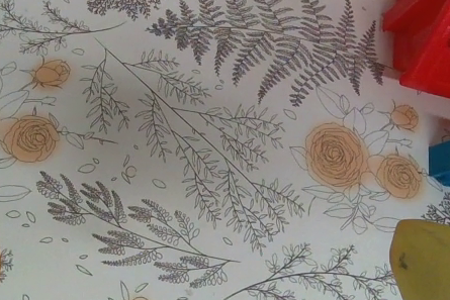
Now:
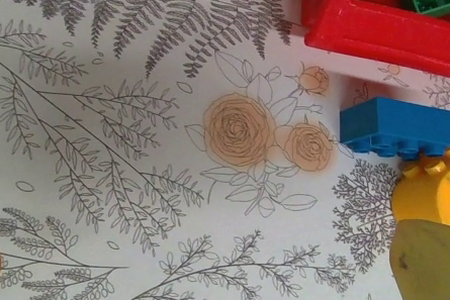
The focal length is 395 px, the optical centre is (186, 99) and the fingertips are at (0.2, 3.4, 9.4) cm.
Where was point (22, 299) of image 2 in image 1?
[154, 275]
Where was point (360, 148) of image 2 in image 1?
[449, 182]
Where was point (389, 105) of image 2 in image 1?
out of view
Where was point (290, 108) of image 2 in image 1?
[382, 140]
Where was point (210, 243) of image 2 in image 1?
[310, 251]
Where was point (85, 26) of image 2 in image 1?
[210, 58]
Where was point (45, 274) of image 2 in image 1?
[172, 257]
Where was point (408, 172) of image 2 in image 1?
out of view
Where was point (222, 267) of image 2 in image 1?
[320, 273]
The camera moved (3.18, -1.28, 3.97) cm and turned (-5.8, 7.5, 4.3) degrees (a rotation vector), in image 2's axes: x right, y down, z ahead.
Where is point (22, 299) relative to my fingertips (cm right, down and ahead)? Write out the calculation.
Match in image 1: (154, 275)
Lens distortion: small
Without the rotation = (154, 275) rotated by (5.8, -7.5, -4.3) degrees = (115, 235)
Shift in x = 115 - 22 = 93 px
Pixels from centre = 115 - 186 = -71 px
Depth = (focal length * move right - pixels from centre * move ahead) / shift = (395 * 3.18 - (-71) * 3.97) / 93 = (1256.1 - (-281.87)) / 93 = 1537.97 / 93 = 16.5 cm
Right of the camera = (x - centre x) * depth / focal length = (22 - 186) * 16.5 / 395 = -6.9 cm
Down from the camera = (y - centre y) * depth / focal length = (299 - 99) * 16.5 / 395 = 8.4 cm
Offset = (right, down, depth) - fingertips = (-6.9, 8.4, 16.5) - (0.2, 3.4, 9.4) = (-7.1, 5.0, 7.1) cm
If I closed now, would that point be between the fingertips? no
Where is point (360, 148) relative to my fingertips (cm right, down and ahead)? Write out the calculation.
Match in image 1: (449, 182)
Lens distortion: small
Without the rotation = (449, 182) rotated by (5.8, -7.5, -4.3) degrees = (381, 120)
Shift in y = 120 - 148 = -28 px
Pixels from centre = 120 - 99 = 21 px
Depth = (focal length * move down - pixels from centre * move ahead) / shift = (395 * (-1.28) - 21 * 3.97) / (-28) = (-505.6 - 83.37) / (-28) = -588.97 / (-28) = 21.0 cm
Right of the camera = (x - centre x) * depth / focal length = (360 - 186) * 21.0 / 395 = 9.3 cm
Down from the camera = (y - centre y) * depth / focal length = (148 - 99) * 21.0 / 395 = 2.6 cm
Offset = (right, down, depth) - fingertips = (9.3, 2.6, 21.0) - (0.2, 3.4, 9.4) = (9.1, -0.8, 11.6) cm
If I closed now, would that point be between the fingertips? no
